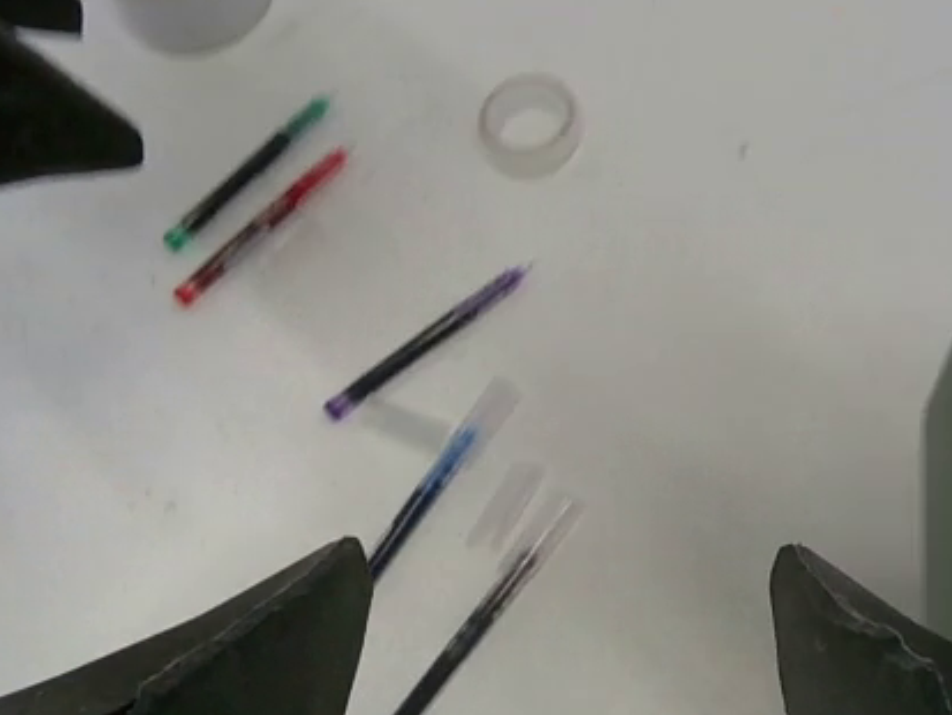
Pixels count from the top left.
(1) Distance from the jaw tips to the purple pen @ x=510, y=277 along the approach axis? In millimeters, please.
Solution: 267 mm
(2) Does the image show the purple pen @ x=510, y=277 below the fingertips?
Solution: no
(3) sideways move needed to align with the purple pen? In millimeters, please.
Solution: left by 43 mm
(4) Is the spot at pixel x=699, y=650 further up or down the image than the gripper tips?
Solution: down
